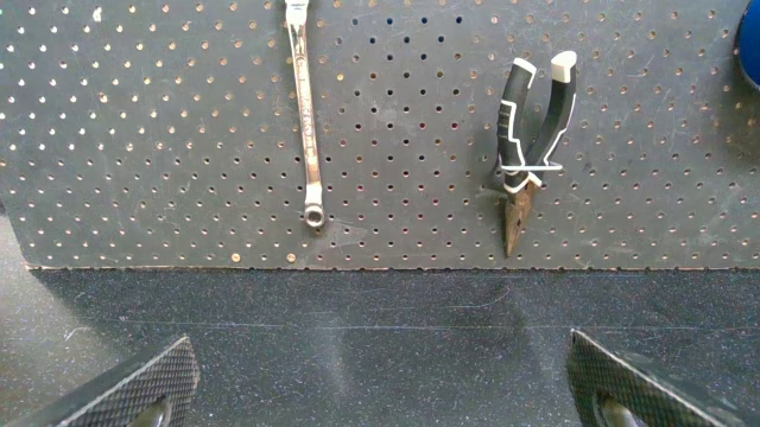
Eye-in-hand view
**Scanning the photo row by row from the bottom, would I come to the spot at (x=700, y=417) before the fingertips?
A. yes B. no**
A

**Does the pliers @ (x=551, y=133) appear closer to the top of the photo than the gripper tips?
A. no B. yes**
B

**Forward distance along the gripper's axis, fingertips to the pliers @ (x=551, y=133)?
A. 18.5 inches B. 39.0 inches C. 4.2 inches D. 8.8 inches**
D

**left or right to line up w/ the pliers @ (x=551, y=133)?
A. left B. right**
B

